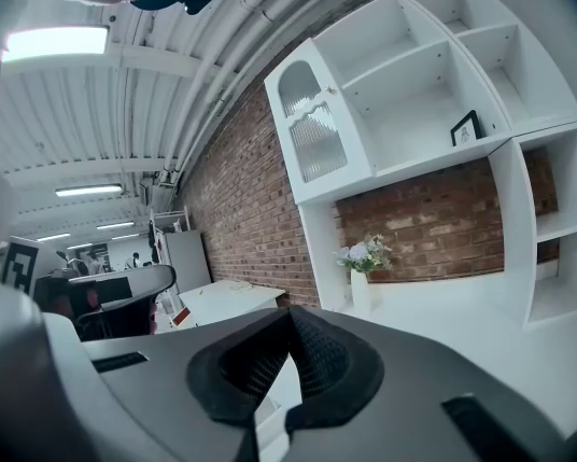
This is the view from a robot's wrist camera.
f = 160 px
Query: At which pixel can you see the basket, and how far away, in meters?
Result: No basket in view.
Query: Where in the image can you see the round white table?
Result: Can't see any round white table.
